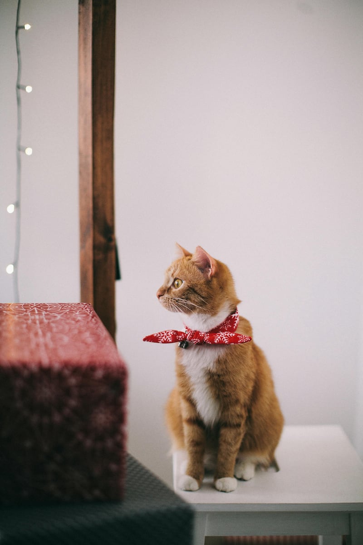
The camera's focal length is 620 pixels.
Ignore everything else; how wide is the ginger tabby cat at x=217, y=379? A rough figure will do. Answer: about 0.16 m
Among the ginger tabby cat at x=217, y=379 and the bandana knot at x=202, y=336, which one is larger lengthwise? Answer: the ginger tabby cat
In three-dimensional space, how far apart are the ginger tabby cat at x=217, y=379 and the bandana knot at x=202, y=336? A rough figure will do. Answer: about 0.07 m
